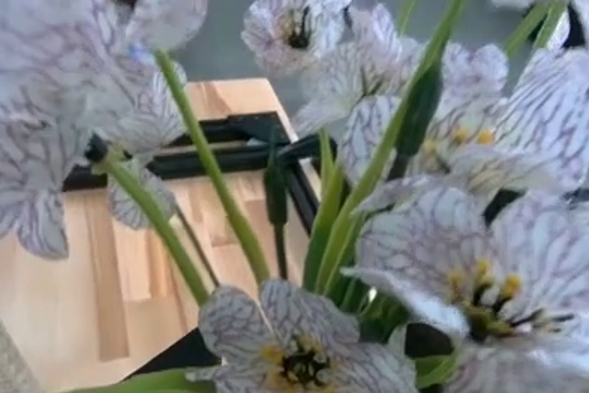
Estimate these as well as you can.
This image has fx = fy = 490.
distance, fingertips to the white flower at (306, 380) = 2.4 centimetres
